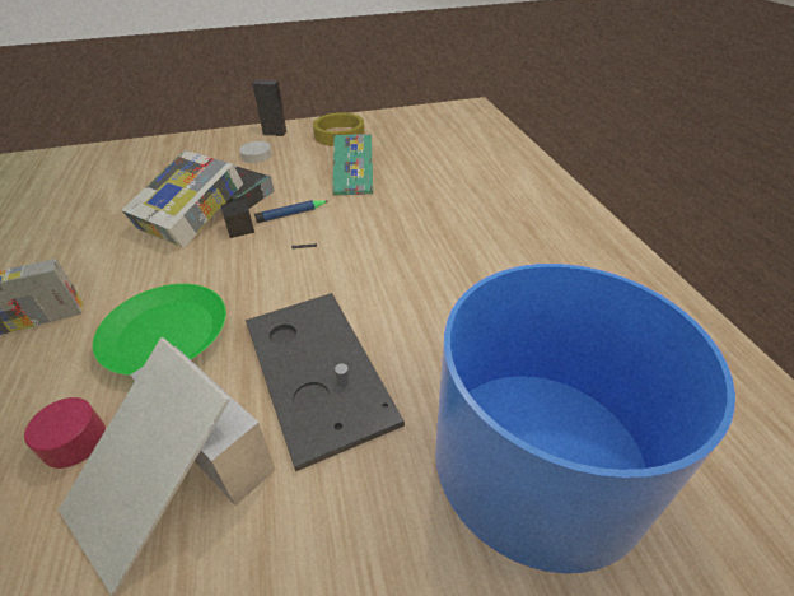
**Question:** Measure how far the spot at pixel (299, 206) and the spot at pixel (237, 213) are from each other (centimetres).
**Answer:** 9

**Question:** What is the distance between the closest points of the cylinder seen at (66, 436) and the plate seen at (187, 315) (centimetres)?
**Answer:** 4

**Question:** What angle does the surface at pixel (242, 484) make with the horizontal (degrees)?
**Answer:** 90

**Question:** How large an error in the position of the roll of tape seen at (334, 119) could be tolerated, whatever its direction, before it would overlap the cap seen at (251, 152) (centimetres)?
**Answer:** 8

